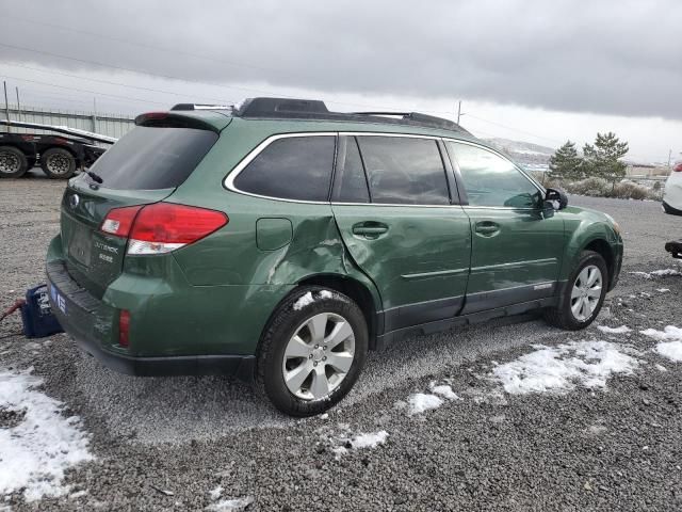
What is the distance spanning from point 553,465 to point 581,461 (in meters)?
0.17

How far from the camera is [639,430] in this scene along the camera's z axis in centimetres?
306

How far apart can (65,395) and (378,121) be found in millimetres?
2533

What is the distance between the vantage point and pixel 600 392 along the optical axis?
3.52 metres

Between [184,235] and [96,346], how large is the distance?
0.73 m

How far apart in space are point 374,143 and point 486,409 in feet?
5.79

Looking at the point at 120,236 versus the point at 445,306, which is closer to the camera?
the point at 120,236

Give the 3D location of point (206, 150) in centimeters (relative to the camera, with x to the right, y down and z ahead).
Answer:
(-69, -54, 273)

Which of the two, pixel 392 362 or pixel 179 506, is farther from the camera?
pixel 392 362

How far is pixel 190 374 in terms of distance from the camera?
2656mm

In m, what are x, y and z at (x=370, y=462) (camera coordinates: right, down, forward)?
(0.15, 1.02, 2.64)

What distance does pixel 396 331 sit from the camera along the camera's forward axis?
3.37m

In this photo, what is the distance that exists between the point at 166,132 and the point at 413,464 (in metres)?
2.22

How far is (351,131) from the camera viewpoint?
323 centimetres

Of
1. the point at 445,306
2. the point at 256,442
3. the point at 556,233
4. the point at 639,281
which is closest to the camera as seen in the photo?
the point at 256,442

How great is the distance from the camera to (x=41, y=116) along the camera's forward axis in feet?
100

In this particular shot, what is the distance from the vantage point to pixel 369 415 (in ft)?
10.1

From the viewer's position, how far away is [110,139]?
576 inches

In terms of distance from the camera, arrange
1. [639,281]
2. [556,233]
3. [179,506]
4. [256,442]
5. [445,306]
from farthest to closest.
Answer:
[639,281] > [556,233] > [445,306] > [256,442] > [179,506]

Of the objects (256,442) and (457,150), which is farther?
(457,150)

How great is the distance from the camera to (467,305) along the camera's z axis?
3.72m

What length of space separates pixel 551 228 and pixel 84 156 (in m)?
14.0

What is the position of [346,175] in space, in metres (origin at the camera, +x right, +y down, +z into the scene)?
(0.03, -0.47, 3.13)
